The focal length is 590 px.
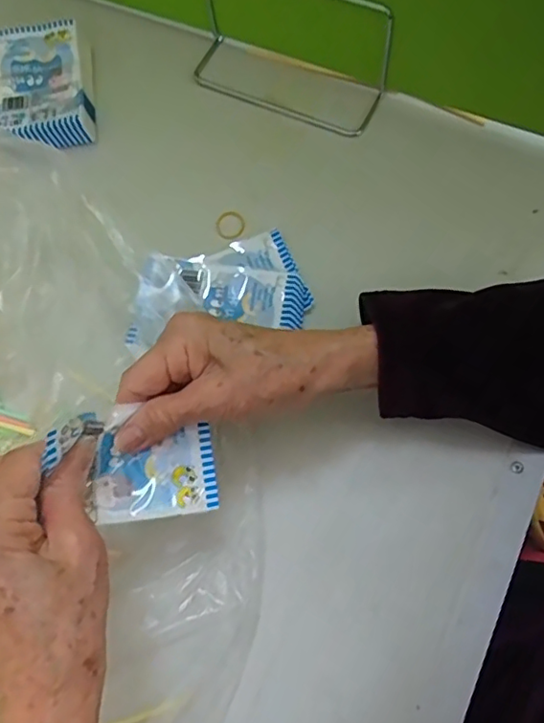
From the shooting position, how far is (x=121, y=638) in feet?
1.071

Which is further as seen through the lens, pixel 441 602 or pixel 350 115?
pixel 350 115

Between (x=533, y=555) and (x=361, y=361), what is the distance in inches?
19.48

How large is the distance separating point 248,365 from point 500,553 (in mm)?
193

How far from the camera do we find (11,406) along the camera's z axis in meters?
0.384

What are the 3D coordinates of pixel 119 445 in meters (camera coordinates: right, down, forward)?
(-0.079, 0.043, 0.306)

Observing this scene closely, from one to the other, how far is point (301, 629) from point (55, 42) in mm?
464

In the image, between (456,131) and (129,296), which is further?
(456,131)

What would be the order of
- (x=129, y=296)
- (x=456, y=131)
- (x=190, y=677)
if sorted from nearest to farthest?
(x=190, y=677)
(x=129, y=296)
(x=456, y=131)

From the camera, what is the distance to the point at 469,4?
0.279 metres

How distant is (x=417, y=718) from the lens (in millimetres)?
313

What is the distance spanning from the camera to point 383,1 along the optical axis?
381mm

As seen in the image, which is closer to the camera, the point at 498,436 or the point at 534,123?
the point at 498,436

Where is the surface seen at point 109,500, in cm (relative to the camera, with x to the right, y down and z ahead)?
(-8.3, 7.2, 30.3)

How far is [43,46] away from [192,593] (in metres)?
0.421

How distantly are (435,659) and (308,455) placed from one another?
0.438ft

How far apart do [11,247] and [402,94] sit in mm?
304

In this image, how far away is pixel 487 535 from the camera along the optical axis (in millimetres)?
349

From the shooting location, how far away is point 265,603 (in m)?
0.342

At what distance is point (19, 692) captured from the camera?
8.75 inches

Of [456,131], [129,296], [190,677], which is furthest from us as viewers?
[456,131]

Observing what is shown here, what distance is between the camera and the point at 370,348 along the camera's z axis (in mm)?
304

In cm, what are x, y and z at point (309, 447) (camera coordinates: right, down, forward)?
(2.3, 5.3, 36.1)
